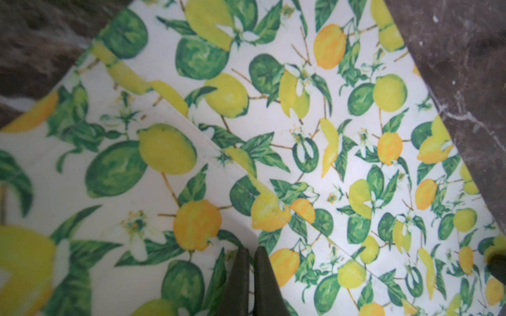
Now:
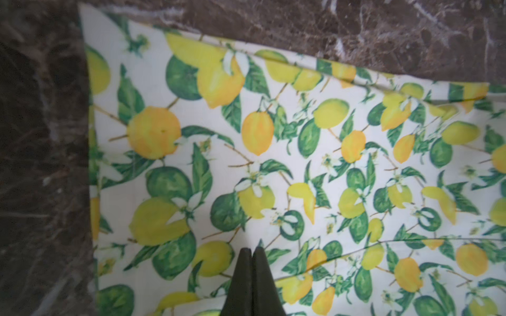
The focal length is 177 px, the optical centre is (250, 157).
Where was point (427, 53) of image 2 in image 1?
[497, 178]
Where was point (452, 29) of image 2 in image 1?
out of view
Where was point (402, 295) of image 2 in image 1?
out of view
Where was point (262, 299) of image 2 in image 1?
on the gripper
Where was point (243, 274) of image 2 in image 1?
on the gripper
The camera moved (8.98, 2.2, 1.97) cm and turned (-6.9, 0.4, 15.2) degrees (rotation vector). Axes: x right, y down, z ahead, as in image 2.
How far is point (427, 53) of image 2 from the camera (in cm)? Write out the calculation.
In image 1: (497, 178)
Lens distortion: small, but non-square pixels can throw off triangulation
Estimated depth ≈ 17.3 cm
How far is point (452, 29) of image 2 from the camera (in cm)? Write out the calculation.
In image 1: out of view, so can't triangulate
Estimated depth ≈ 18.7 cm
